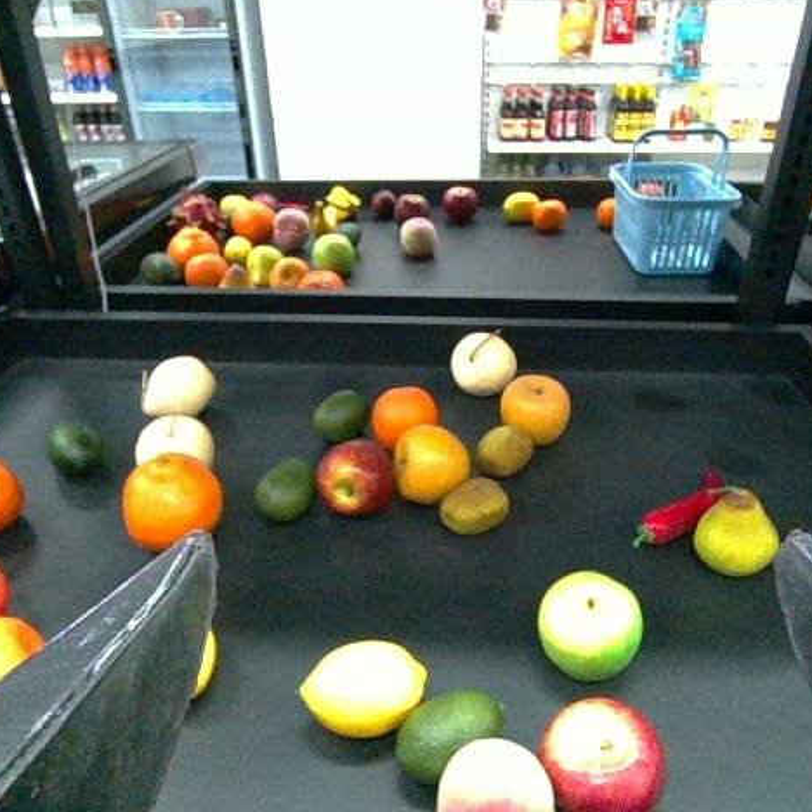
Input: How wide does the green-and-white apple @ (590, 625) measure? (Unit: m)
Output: 0.084 meters
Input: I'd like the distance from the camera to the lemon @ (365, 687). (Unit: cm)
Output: 50.2 centimeters
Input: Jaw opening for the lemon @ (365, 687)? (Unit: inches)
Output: 3.1 inches
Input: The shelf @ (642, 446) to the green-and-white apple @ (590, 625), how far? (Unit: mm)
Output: 358 millimeters
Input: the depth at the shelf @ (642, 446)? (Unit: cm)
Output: 84.6 centimeters
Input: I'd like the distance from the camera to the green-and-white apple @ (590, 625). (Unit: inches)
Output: 21.2 inches
